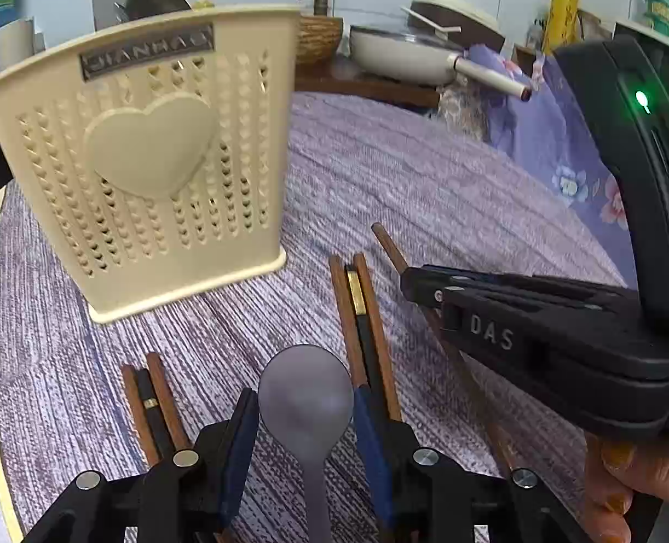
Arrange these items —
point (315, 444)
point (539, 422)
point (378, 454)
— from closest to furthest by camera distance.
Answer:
point (378, 454) → point (315, 444) → point (539, 422)

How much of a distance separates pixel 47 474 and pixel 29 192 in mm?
137

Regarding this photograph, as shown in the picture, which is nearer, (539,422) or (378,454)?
(378,454)

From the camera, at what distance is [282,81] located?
13.0cm

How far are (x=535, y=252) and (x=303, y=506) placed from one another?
0.894 feet

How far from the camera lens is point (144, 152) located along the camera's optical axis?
0.120 m

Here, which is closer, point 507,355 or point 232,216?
point 507,355

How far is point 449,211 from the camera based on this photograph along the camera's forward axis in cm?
28.8

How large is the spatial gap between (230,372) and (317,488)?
0.072 metres

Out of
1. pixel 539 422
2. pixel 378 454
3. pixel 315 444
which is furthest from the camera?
pixel 539 422

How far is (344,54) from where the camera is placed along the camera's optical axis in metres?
0.899

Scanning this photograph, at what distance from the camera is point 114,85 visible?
9.3 centimetres

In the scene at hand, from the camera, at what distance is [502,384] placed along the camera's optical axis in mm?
167

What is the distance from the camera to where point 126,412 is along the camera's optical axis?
5.18 inches

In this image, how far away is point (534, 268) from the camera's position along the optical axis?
0.248 meters

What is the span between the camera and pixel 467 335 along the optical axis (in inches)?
4.04

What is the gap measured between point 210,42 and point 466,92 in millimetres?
768

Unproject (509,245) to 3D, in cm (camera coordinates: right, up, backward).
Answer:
(15.3, 2.6, -26.6)

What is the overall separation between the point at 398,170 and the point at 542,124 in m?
0.671

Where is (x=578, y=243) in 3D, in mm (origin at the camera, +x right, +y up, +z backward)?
(266, 39, -295)

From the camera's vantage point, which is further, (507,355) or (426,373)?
(426,373)

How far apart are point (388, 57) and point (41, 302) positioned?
2.466 ft

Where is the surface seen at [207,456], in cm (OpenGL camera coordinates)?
(-3.3, -4.8, -7.3)
